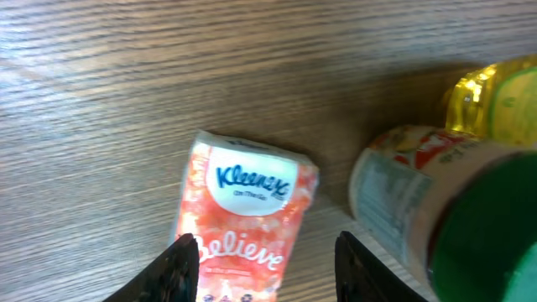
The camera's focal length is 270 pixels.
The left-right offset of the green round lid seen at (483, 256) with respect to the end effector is 6.0 centimeters right.
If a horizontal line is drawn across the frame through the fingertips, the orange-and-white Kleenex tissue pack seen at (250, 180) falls above it.
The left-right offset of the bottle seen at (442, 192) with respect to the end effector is 5.9 centimeters right.
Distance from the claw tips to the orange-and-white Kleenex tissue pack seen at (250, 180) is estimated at 3.2 centimeters.
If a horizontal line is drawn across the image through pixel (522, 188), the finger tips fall below it.
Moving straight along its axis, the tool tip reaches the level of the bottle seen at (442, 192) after 0.5 centimeters.
